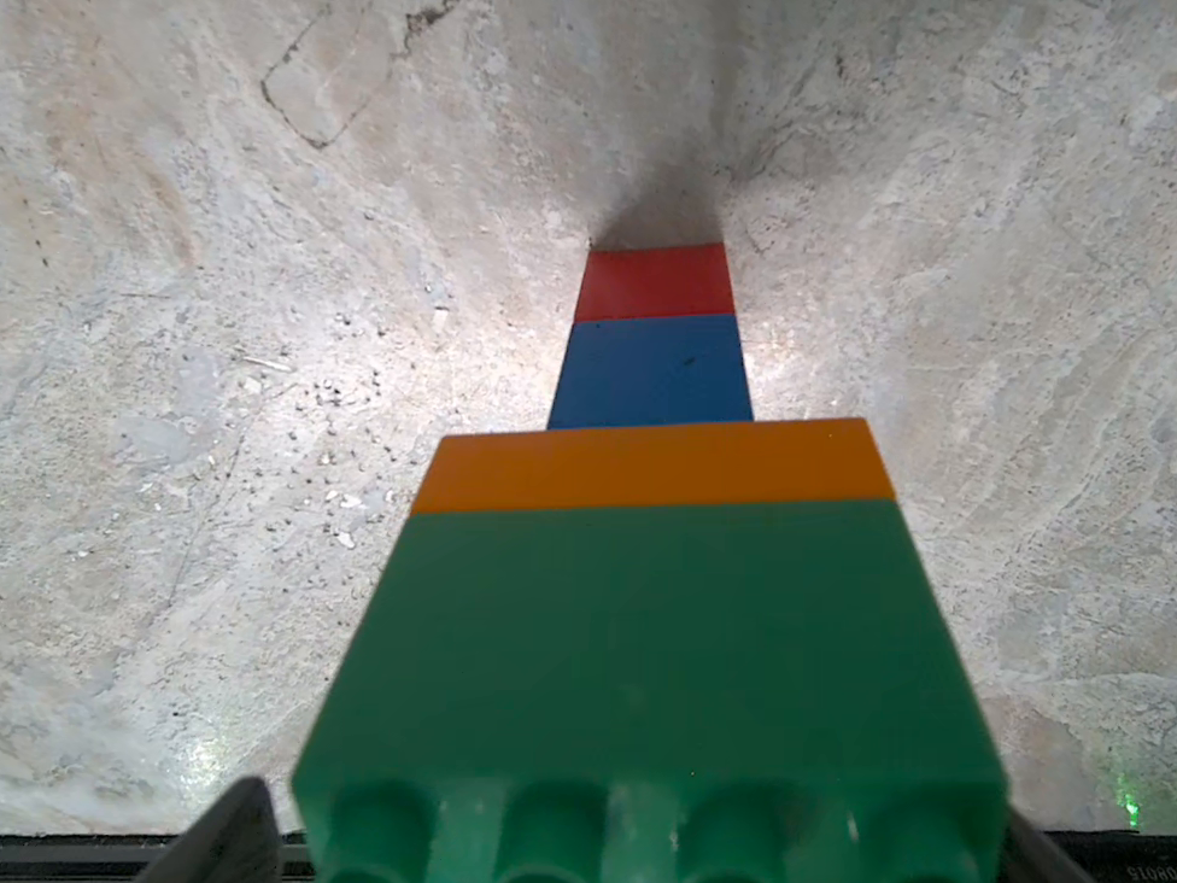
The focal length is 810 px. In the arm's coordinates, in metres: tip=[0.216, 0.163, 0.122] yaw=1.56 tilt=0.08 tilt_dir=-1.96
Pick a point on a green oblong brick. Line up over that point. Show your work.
Green oblong brick: pixel (646, 651)
Spot straight below the gripper: (597, 826)
Gap right in the image ≈ 0.006 m
Gap up in the image ≈ 0.028 m
Image right, in the arm's axes = (cos(yaw), sin(yaw)) = (cos(1.56), sin(1.56)) = (0.011, 1.000)
Image up, in the arm's axes = (-sin(yaw), cos(yaw)) = (-1.000, 0.011)
Move = gap right × image right + gap up × image up = 0.006 × (0.011, 1.000) + 0.028 × (-1.000, 0.011) = (-0.028, 0.006) m
New position = tip + move = (0.216, 0.163) + (-0.028, 0.006) = (0.188, 0.169) m
Length of the move = √((-0.028)² + 0.006²) = 0.029 m
Lined up already (within 0.02 m)? 0.029 ≥ 0.02, so no
